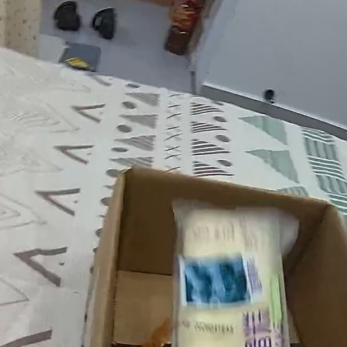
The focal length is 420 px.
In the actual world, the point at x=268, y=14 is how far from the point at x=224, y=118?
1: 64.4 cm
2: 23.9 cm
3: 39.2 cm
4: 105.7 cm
4: 105.7 cm
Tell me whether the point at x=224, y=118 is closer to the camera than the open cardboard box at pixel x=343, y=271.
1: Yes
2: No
2: No
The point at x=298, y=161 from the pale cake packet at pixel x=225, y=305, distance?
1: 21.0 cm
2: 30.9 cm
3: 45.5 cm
3: 45.5 cm
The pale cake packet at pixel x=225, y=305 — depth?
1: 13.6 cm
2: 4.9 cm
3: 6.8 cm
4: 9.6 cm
1: 13.6 cm
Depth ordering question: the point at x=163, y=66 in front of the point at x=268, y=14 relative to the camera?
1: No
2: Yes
1: No
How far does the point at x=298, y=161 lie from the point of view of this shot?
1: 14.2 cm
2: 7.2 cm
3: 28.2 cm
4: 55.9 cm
4: 55.9 cm
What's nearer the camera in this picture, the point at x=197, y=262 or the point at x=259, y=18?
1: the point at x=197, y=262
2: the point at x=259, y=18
1: the point at x=197, y=262
